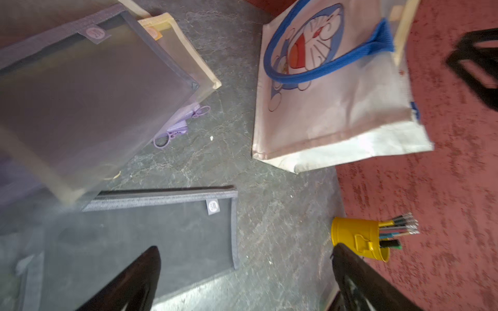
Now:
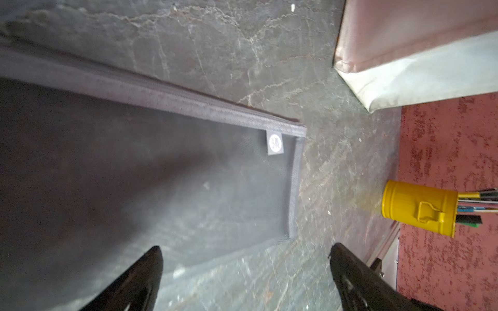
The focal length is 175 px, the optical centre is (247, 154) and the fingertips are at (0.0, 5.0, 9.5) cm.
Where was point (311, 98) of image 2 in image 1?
[236, 185]
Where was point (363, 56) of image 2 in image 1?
[269, 149]
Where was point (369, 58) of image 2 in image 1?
[274, 151]
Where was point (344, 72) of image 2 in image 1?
[260, 159]
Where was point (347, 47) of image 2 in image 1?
[260, 142]
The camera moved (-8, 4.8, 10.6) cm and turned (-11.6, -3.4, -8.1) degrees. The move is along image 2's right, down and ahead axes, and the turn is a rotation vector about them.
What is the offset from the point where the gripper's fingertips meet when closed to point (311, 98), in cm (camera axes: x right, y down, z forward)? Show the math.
In image 1: (236, 185)
Lens distortion: small
Corrected for the turn = (236, 185) rotated by (11.6, 3.4, 8.1) degrees = (245, 148)
Disparity in x = 245 - 311 = -66 px
Pixels from centre = 245 - 247 = -2 px
Depth = (focal length * move right - pixels from centre * move ahead) / disparity = (175 * (-8) - (-2) * 10.6) / (-66) = (-1400 - (-21.2)) / (-66) = -1378.8 / (-66) = 20.9 cm
Right of the camera ≈ 7.7 cm
Down from the camera ≈ -6.2 cm
Offset = (right, down, depth) - fingertips = (7.7, -6.2, 20.9) - (0.0, 5.0, 9.5) = (7.7, -11.2, 11.4) cm
Would closing now pinch that exact spot? no
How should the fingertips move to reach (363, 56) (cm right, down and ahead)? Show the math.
In image 1: (269, 149)
Lens distortion: small
Corrected for the turn = (269, 149) rotated by (11.6, 3.4, 8.1) degrees = (283, 117)
Disparity in x = 283 - 363 = -80 px
Pixels from centre = 283 - 247 = 36 px
Depth = (focal length * move right - pixels from centre * move ahead) / disparity = (175 * (-8) - 36 * 10.6) / (-80) = (-1400 - 381.6) / (-80) = -1781.6 / (-80) = 22.3 cm
Right of the camera ≈ 14.9 cm
Down from the camera ≈ -11.8 cm
Offset = (right, down, depth) - fingertips = (14.9, -11.8, 22.3) - (0.0, 5.0, 9.5) = (14.9, -16.8, 12.8) cm
Would closing now pinch that exact spot? no
